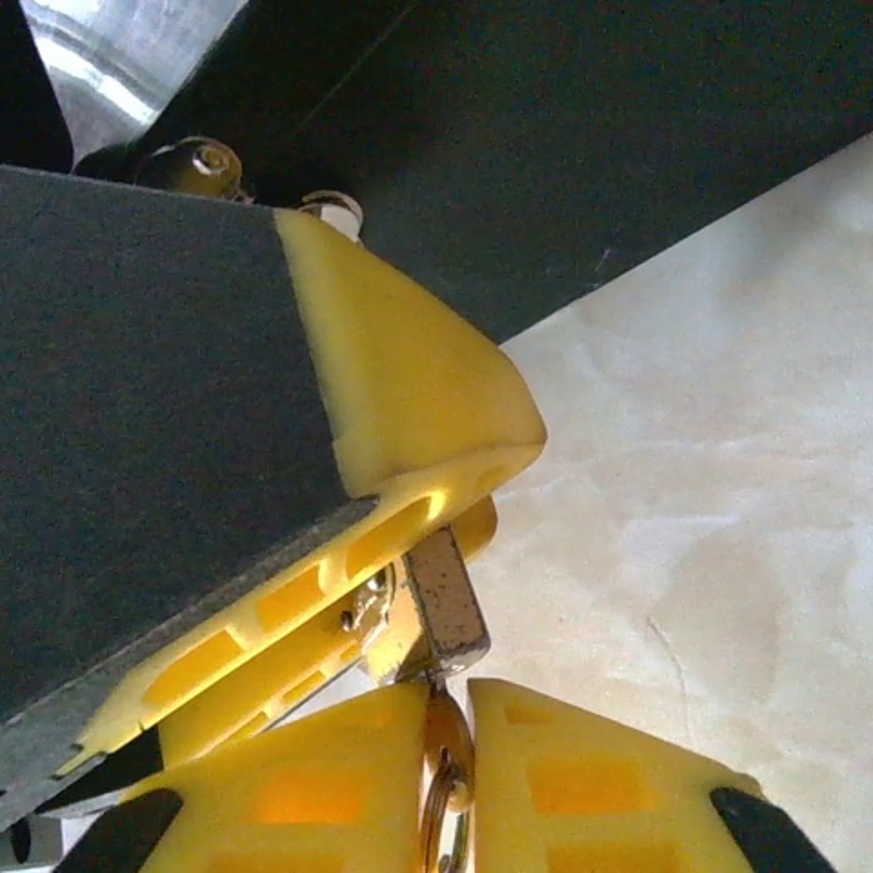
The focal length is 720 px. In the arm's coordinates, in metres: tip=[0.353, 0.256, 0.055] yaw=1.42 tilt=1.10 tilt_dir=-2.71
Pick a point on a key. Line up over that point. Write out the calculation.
Key: at (448, 742)
Spot straight below the gripper: (443, 714)
Gap right in the picture ~ 0.005 m
Gap up in the picture ~ -0.003 m
Picture right, in the arm's axes = (cos(yaw), sin(yaw)) = (cos(1.42), sin(1.42)) = (0.150, 0.989)
Picture up, in the arm's axes = (-sin(yaw), cos(yaw)) = (-0.989, 0.150)
Move = gap right * picture right + gap up * picture up = 0.005 * (0.150, 0.989) + (-0.003) * (-0.989, 0.150) = (0.004, 0.004) m
Target = tip + move = (0.353, 0.256) + (0.004, 0.004) = (0.357, 0.260) m
Distance to move = sqrt(0.004**2 + 0.004**2) = 0.006 m
Lined up before moving (within 0.02 m)? 0.006 < 0.02, so yes
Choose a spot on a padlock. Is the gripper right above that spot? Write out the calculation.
Padlock: at (451, 610)
Spot straight below the gripper: (443, 714)
Gap right in the picture ~ 0.012 m
Gap up in the picture ~ 0.011 m
Picture right, in the arm's axes = (cos(yaw), sin(yaw)) = (cos(1.42), sin(1.42)) = (0.150, 0.989)
Picture up, in the arm's axes = (-sin(yaw), cos(yaw)) = (-0.989, 0.150)
Move = gap right * picture right + gap up * picture up = 0.012 * (0.150, 0.989) + 0.011 * (-0.989, 0.150) = (-0.009, 0.014) m
Target = tip + move = (0.353, 0.256) + (-0.009, 0.014) = (0.344, 0.270) m
Distance to move = sqrt((-0.009)**2 + 0.014**2) = 0.017 m
Lined up (within 0.02 m)? 0.017 < 0.02, so yes
